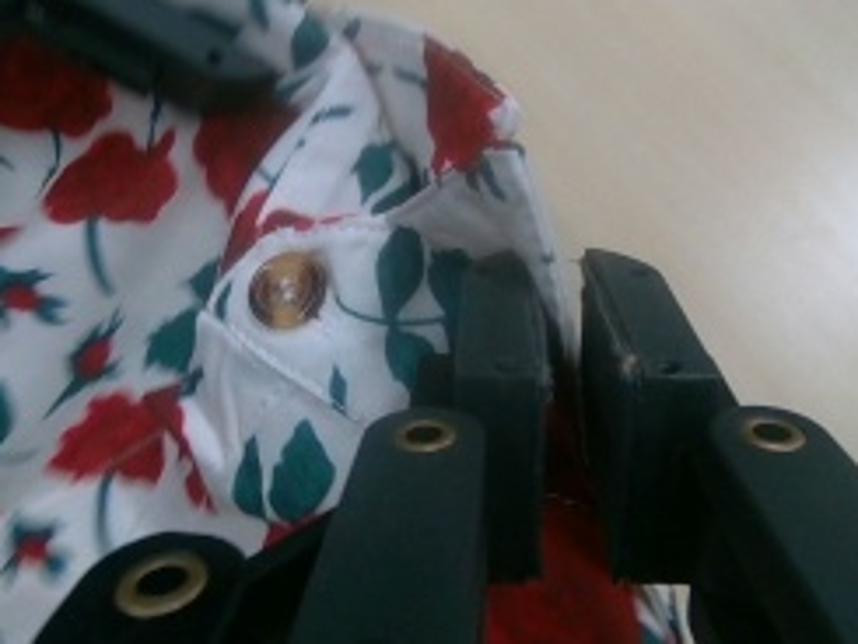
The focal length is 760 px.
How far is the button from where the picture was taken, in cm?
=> 13.1
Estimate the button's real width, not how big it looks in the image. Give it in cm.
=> 1.4
